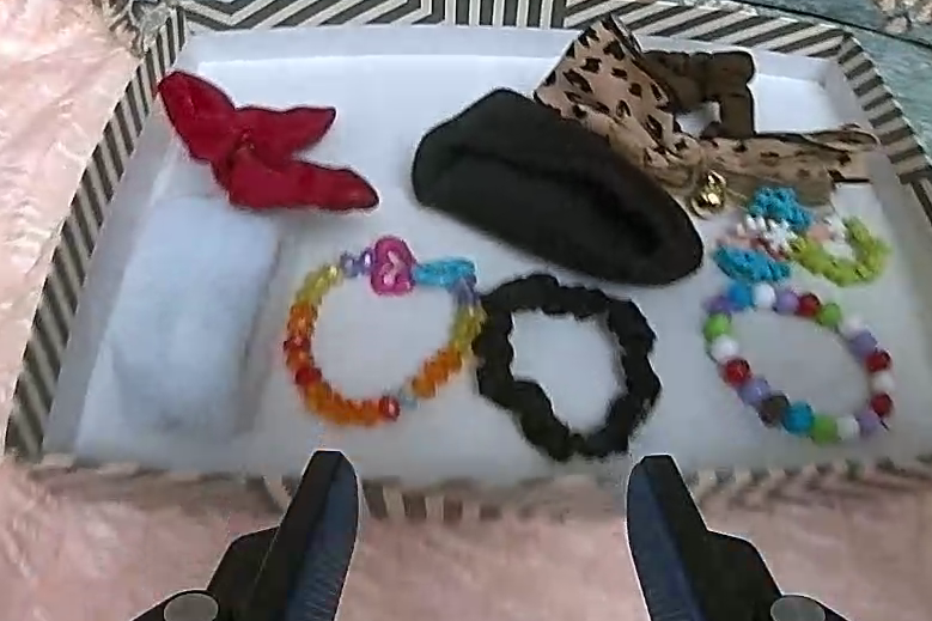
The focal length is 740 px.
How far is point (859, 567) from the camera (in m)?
0.203
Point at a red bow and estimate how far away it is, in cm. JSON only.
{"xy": [248, 146], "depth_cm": 23.0}
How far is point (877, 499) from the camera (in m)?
0.216
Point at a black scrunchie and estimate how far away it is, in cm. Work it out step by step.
Location: (534, 292)
Edges: (477, 377), (649, 356)
Size in the image = √((649 − 477)² + (377 − 356)²) = 173 px
Actual size ≈ 5.7 cm
Distance = focal length × actual size ÷ size in the image = 740 × 5.7 ÷ 173 = 24.4 cm
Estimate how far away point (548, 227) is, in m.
0.254
